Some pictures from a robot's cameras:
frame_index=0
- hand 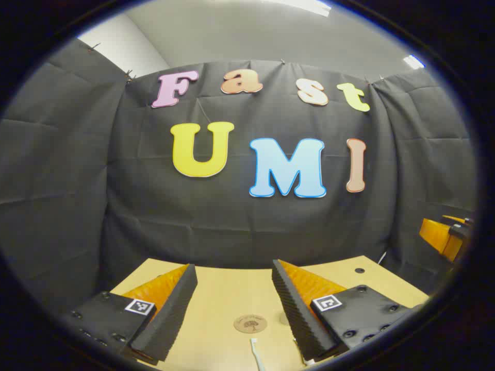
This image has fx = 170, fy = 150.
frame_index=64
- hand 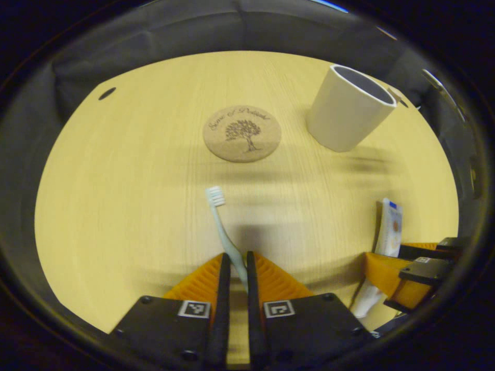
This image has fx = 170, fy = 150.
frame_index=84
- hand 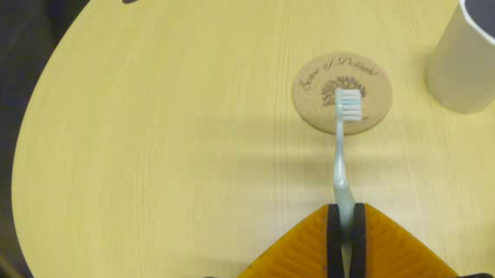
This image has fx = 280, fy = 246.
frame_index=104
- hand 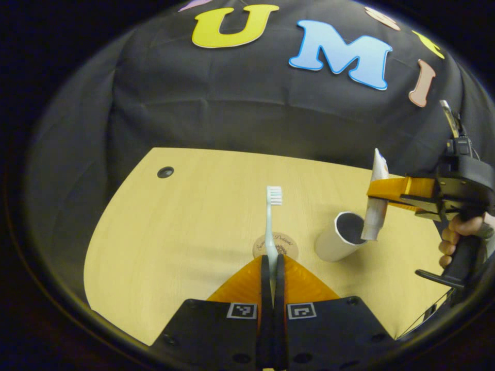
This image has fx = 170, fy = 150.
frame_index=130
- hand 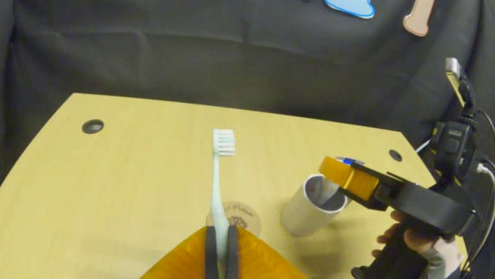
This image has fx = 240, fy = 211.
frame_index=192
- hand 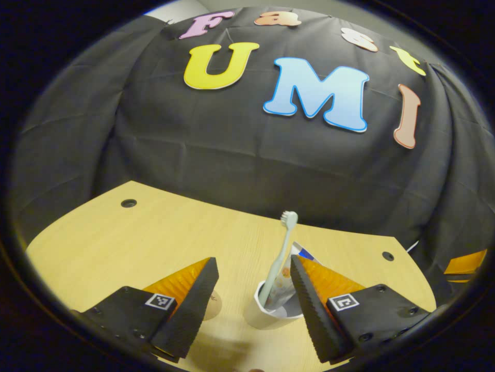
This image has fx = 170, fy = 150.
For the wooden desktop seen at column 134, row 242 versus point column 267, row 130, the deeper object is point column 267, row 130.
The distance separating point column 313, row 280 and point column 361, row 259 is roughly 17.5 inches.
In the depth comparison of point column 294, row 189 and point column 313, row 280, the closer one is point column 313, row 280.
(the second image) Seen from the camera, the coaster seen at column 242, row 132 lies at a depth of 7.2 inches.
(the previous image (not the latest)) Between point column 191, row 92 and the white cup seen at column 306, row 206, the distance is 25.5 inches.
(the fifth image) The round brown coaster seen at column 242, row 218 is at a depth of 14.6 inches.
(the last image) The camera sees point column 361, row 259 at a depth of 14.3 inches.
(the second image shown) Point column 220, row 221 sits 6.0 inches from the camera.
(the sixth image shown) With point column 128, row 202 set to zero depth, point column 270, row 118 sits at 4.4 inches.
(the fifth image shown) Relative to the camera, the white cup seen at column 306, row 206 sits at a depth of 12.6 inches.
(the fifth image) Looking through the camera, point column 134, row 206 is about 13.6 inches away.
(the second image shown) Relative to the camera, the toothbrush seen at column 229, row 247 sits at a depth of 5.7 inches.
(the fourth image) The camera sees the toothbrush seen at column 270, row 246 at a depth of 5.7 inches.
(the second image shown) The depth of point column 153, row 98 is 8.3 inches.
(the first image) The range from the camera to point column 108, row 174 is 33.2 inches.
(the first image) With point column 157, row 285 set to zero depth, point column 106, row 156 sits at 28.9 inches.
